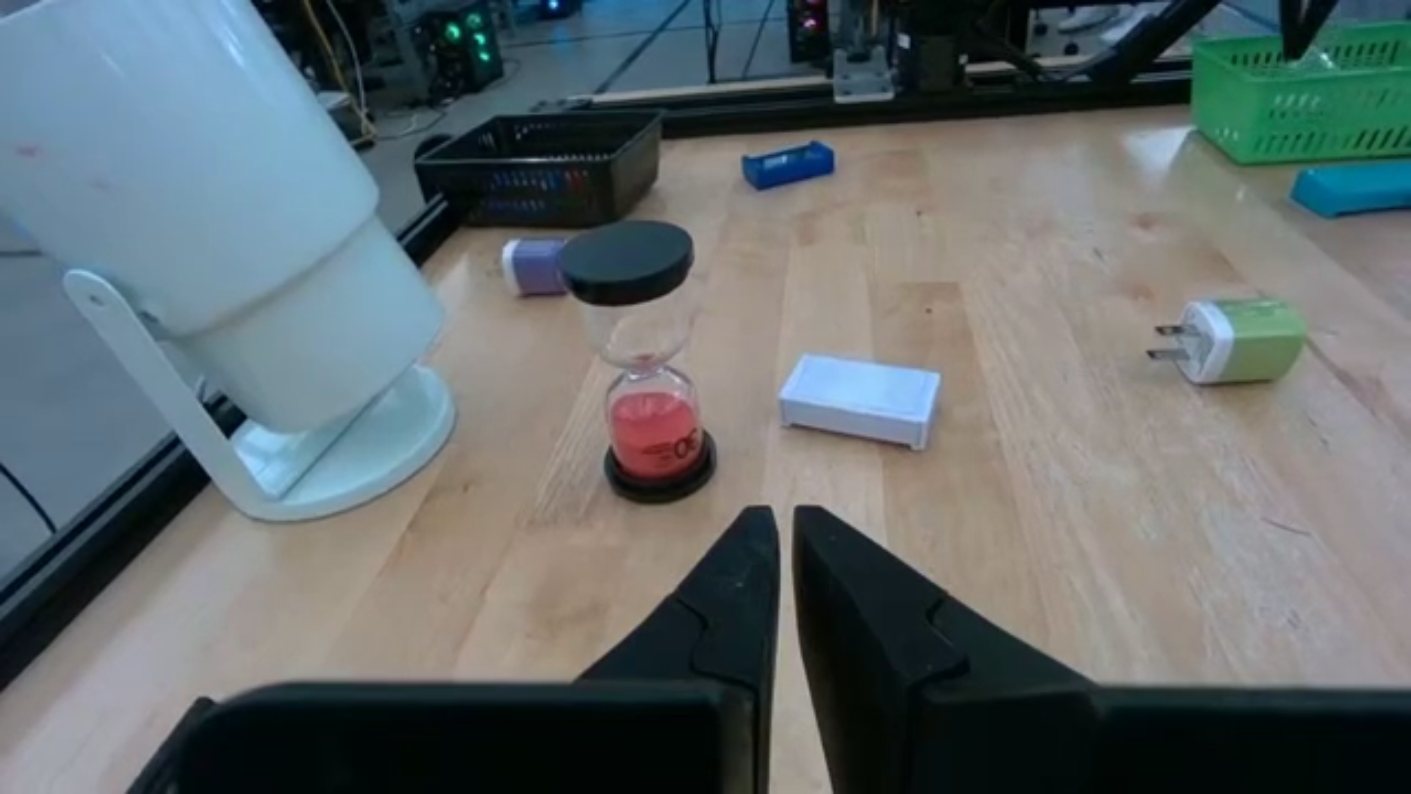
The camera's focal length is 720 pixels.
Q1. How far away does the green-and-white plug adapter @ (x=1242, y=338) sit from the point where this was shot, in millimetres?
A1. about 276 millimetres

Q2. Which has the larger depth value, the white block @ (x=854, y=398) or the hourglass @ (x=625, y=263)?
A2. the white block

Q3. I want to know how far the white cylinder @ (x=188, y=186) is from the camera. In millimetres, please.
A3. about 217 millimetres

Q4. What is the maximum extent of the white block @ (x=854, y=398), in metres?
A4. about 0.06 metres

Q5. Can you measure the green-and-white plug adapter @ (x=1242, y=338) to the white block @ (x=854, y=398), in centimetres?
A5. about 15 centimetres

